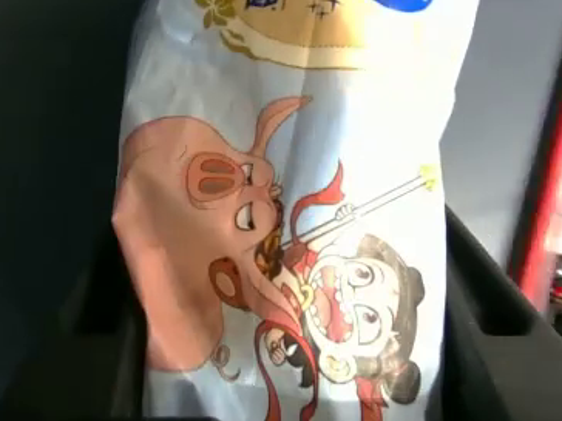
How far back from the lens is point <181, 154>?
77 mm
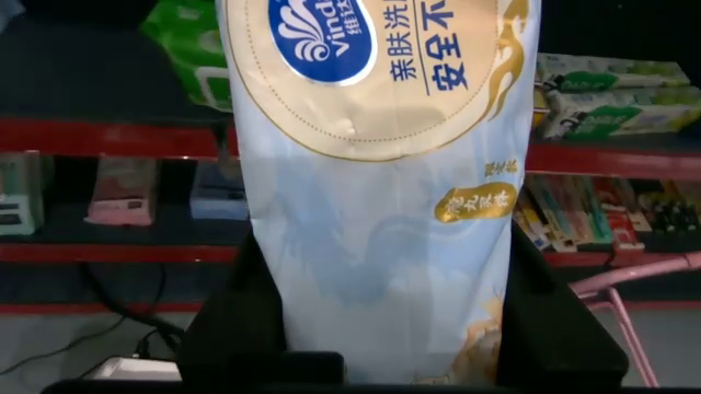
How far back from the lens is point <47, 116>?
386 mm
